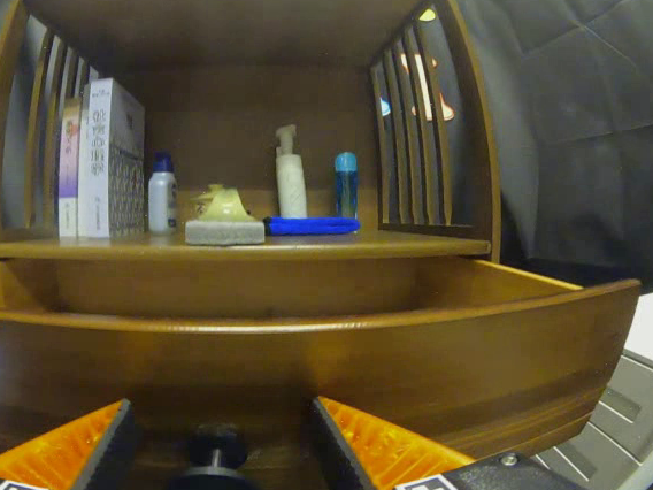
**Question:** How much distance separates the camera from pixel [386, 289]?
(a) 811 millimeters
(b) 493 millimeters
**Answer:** b

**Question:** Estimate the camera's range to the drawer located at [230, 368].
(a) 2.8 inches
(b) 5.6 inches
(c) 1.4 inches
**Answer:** b

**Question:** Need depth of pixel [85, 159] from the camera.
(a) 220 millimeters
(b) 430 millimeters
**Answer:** b

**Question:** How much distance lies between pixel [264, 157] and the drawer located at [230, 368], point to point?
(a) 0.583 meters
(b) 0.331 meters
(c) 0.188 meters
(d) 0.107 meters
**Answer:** a

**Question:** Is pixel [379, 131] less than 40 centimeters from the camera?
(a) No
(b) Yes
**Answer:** a

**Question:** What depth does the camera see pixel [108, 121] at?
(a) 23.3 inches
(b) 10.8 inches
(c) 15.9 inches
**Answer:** c

